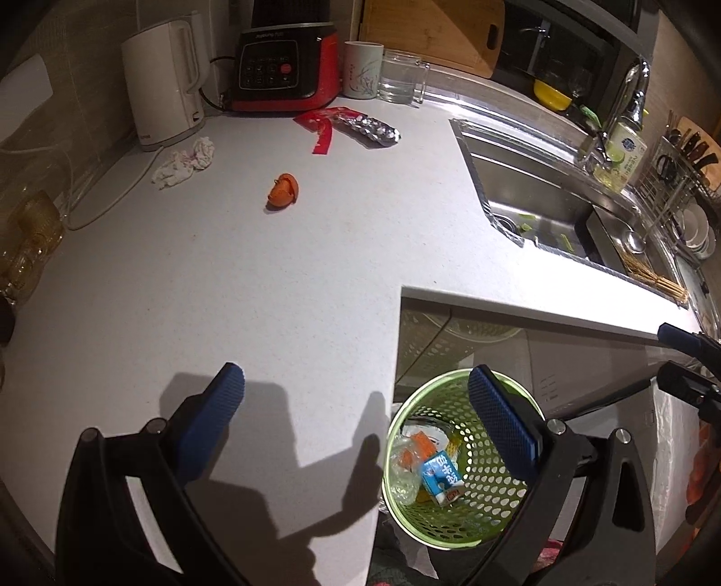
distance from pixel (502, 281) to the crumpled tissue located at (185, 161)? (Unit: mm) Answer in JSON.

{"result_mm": 450}

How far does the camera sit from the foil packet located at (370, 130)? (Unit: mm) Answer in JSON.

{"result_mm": 392}

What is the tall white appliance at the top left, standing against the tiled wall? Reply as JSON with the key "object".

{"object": "electric kettle"}

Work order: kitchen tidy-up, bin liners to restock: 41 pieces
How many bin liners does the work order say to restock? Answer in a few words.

41 pieces

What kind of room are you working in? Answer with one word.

Kitchen

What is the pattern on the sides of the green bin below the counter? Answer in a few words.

Rows of small holes

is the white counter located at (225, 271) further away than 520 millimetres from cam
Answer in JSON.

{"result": false}

